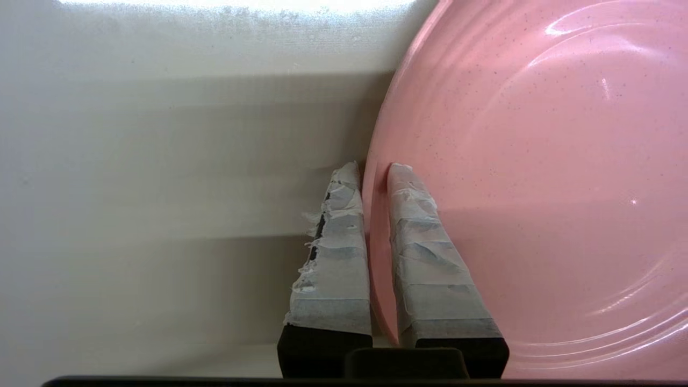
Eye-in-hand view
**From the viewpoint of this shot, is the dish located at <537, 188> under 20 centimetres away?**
yes

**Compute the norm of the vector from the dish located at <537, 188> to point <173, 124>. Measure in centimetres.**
15.8 centimetres

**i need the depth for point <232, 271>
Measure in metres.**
Estimated at 0.145 metres.

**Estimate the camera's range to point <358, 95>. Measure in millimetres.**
124 millimetres or so.

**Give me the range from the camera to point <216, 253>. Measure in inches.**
Roughly 5.6 inches.

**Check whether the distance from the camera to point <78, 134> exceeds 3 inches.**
yes

